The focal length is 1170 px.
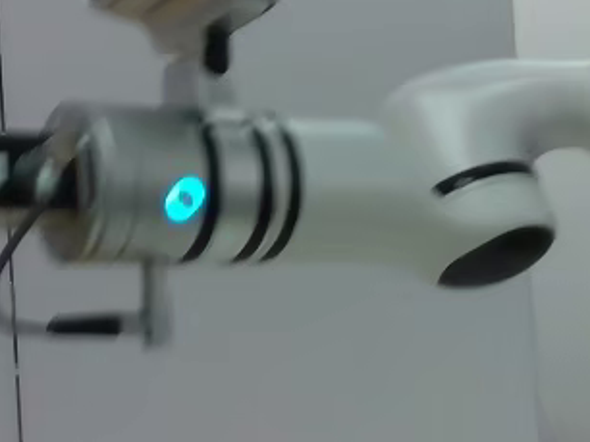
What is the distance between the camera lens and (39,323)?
92.9 cm

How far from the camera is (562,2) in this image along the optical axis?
244.4 centimetres

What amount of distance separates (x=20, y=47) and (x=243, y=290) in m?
0.270

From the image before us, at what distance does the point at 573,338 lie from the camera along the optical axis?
7.953ft

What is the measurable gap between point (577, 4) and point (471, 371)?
171.7cm

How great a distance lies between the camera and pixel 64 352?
92.4 cm

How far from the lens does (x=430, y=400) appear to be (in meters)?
0.866

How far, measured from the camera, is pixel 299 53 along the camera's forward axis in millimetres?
889

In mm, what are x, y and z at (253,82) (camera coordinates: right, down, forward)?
(-31, -106, 896)

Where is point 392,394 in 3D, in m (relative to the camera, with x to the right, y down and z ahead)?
(0.070, 0.127, 0.871)

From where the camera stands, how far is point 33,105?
3.061 feet

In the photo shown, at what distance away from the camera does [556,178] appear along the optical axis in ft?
7.992

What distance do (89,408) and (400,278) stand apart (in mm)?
265

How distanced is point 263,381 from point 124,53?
27.8 centimetres

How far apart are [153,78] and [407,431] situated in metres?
0.329

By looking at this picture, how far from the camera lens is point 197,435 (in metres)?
0.899

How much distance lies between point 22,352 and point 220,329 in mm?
168

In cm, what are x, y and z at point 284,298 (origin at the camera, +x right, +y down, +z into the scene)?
(-0.8, 5.8, 88.9)
